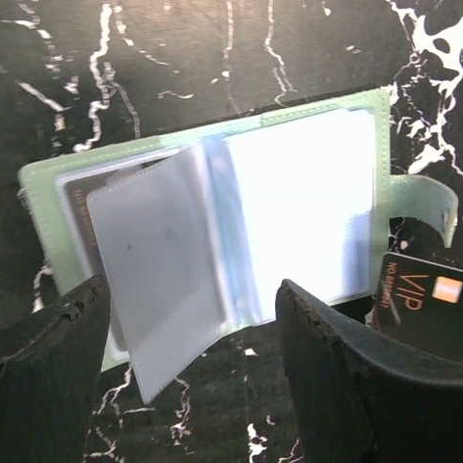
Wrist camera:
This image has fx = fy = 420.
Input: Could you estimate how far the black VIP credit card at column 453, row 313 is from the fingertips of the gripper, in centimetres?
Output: Distance is 10.9 cm.
